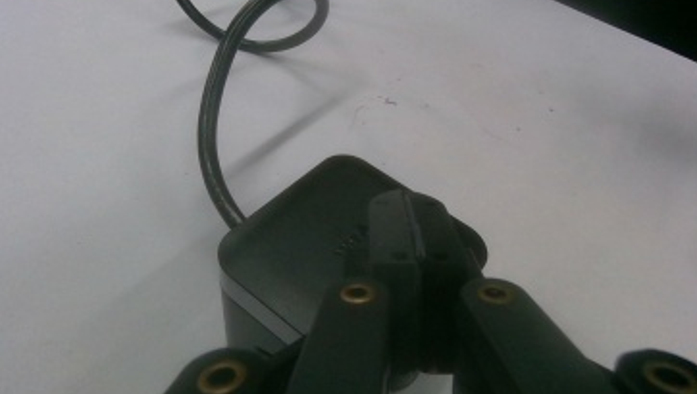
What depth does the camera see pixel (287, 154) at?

21.8 cm

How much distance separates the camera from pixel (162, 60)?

25.1 cm

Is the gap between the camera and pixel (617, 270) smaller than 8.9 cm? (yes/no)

no

